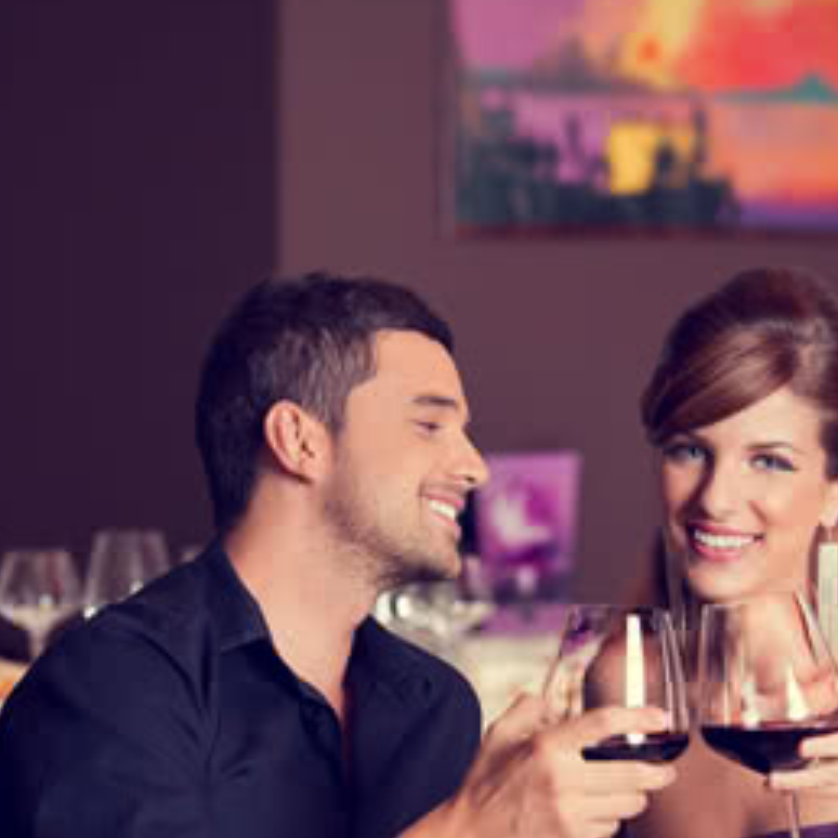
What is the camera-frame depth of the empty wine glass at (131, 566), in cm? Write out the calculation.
Edges: (85, 567), (170, 567)
Actual size across the view: about 13.8 cm
Apparent size = 170 - 85 = 85 px
Focal length: about 2210 px
Distance from the camera = focal length * actual size / apparent size = 2210 * 13.8 / 85 = 358.8 cm
